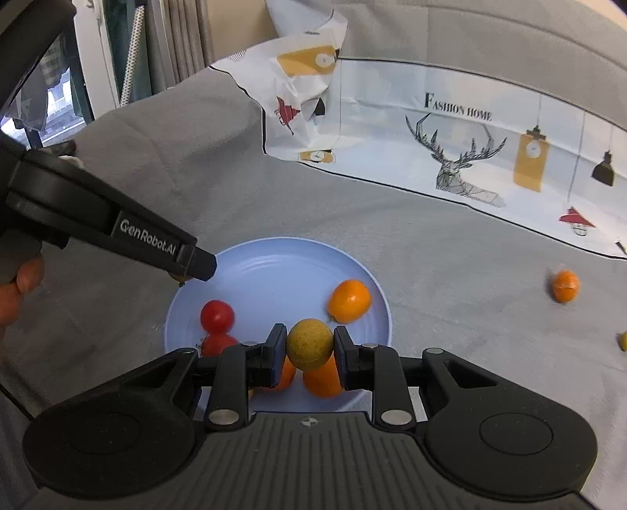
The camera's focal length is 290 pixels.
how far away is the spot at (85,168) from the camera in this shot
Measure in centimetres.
About 22.1 centimetres

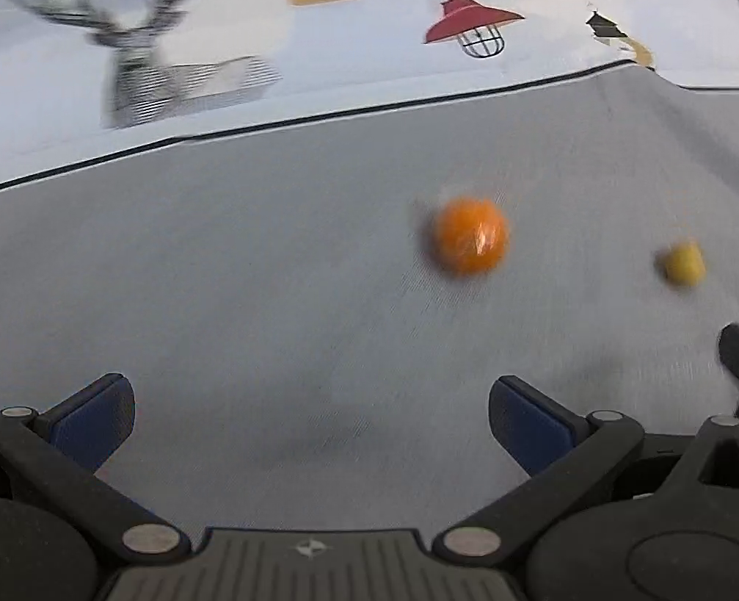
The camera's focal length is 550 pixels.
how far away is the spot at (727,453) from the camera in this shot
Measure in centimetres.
About 8.4 centimetres

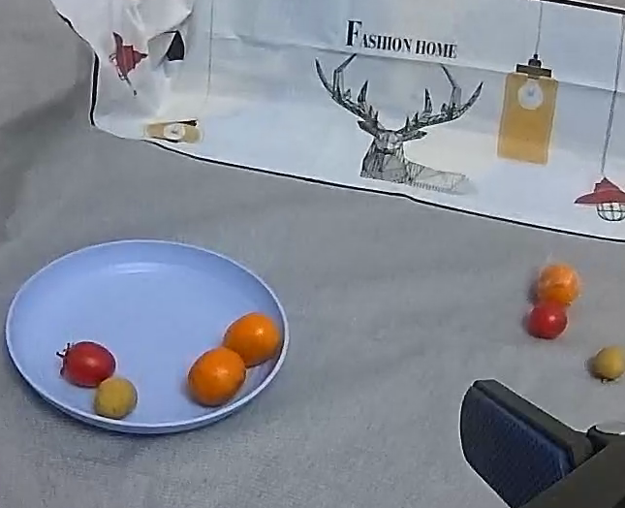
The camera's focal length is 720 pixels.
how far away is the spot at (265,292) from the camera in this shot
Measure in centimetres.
About 53.9 centimetres

